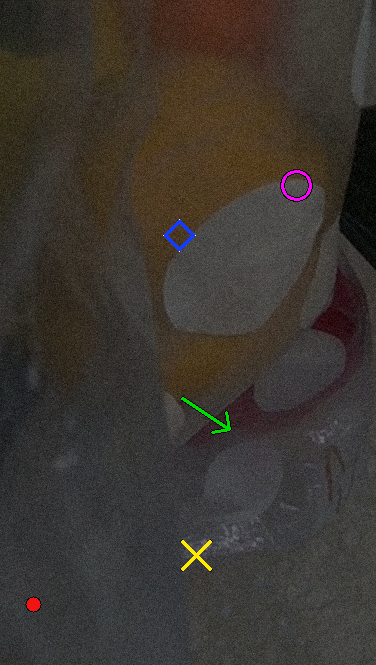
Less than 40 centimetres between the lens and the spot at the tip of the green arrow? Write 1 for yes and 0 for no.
1
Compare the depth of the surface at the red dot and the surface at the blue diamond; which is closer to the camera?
the surface at the blue diamond
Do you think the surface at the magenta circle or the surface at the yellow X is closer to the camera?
the surface at the magenta circle
